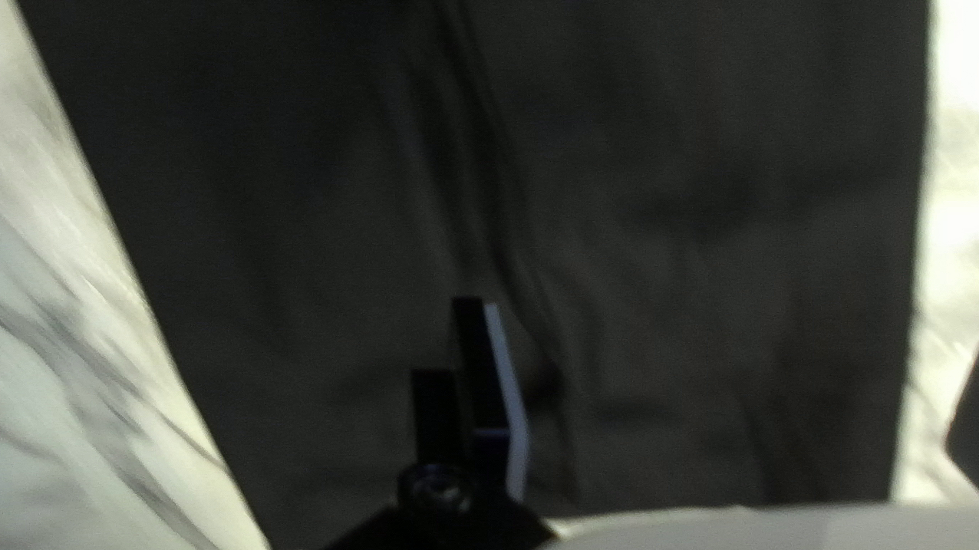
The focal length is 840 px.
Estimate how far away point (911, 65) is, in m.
0.21
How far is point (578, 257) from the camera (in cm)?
24.6
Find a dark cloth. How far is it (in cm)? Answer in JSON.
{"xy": [553, 109], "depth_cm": 22.6}
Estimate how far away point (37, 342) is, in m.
0.33
